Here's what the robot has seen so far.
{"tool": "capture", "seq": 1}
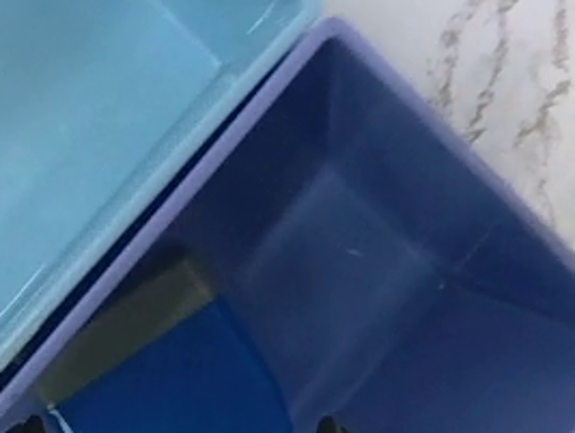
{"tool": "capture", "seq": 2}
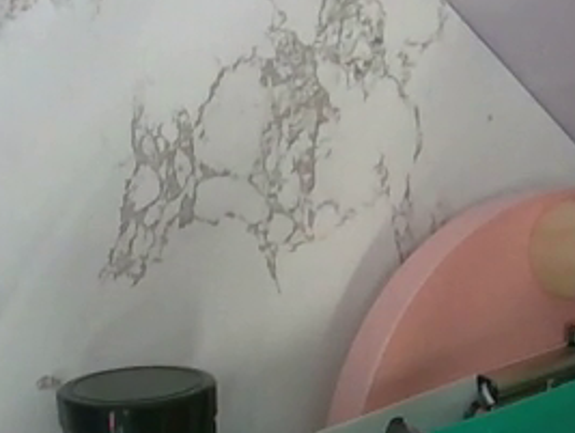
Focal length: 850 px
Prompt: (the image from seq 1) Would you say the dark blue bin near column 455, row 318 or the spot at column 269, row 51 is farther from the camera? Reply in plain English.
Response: The dark blue bin near column 455, row 318 is further.

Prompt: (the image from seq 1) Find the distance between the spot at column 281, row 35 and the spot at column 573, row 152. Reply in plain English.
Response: It's about 11 cm.

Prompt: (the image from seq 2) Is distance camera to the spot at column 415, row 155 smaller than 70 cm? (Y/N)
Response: Y

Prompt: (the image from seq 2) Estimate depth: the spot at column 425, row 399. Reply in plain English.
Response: The camera is 24 cm from the spot at column 425, row 399.

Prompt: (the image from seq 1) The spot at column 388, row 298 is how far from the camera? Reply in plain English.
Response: Maybe 20 cm.

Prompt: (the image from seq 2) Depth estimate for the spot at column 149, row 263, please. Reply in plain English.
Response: Roughly 24 cm.

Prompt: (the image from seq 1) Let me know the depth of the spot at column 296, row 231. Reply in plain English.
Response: Around 19 cm.

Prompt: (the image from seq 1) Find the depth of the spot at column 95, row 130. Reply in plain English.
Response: Close to 18 cm.

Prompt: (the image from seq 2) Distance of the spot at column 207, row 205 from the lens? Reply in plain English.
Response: I'd estimate 25 cm.

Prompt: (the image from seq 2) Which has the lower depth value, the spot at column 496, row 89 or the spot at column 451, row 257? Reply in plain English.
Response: The closer one is the spot at column 451, row 257.

